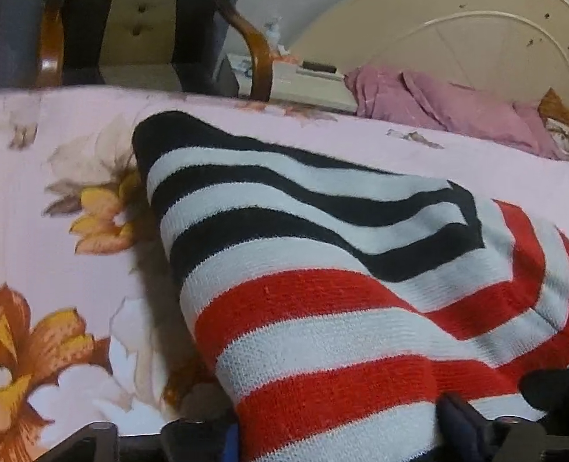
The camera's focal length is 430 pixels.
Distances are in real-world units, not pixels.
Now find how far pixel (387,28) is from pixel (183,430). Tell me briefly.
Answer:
Looks like 5.4 ft.
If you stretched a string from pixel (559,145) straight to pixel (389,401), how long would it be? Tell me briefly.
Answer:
Close to 7.1 ft.
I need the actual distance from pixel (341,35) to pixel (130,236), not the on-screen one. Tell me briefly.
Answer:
Looks like 4.9 ft.
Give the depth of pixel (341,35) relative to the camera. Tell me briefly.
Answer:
Somewhere near 4.8 ft.
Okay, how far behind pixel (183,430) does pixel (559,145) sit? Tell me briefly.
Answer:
Looks like 5.5 ft.
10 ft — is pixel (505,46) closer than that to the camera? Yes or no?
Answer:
Yes
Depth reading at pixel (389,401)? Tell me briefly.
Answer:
Pixel (389,401) sits about 0.4 ft away.
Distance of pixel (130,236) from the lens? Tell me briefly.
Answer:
About 0.7 ft.
